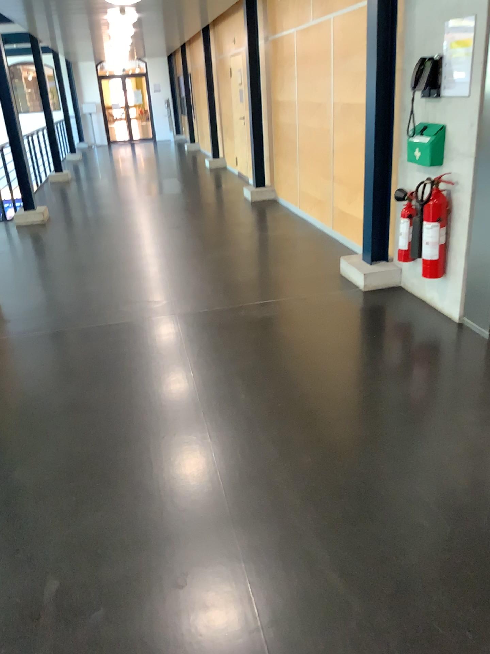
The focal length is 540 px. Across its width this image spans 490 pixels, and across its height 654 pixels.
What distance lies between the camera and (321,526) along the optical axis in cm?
201

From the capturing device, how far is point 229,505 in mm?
2143

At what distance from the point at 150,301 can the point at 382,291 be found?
1819 mm

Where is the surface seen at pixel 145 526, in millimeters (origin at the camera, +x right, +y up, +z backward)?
(-374, -783, -2068)

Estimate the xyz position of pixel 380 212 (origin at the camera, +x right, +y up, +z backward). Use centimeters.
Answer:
(106, 84, -422)

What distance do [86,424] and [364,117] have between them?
3162 mm

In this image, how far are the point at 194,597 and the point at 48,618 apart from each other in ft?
1.52

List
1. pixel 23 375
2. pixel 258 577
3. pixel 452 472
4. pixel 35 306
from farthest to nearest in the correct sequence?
1. pixel 35 306
2. pixel 23 375
3. pixel 452 472
4. pixel 258 577

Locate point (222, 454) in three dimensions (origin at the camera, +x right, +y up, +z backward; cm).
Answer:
(-10, -60, -244)

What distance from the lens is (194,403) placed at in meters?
2.86

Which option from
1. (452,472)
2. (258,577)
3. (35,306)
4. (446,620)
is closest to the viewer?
(446,620)

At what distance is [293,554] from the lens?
1.90 m

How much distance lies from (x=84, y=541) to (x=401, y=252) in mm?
2981

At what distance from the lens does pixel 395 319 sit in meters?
3.71

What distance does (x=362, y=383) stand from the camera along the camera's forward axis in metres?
2.95

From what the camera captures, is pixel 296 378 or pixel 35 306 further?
pixel 35 306

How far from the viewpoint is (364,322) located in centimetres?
371

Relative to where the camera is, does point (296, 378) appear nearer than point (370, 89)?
Yes

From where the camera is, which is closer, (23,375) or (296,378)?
(296,378)

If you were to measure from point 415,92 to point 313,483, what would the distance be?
2720mm

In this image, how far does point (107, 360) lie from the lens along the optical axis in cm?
340

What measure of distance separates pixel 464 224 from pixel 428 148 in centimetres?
55

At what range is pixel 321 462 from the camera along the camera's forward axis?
2355mm
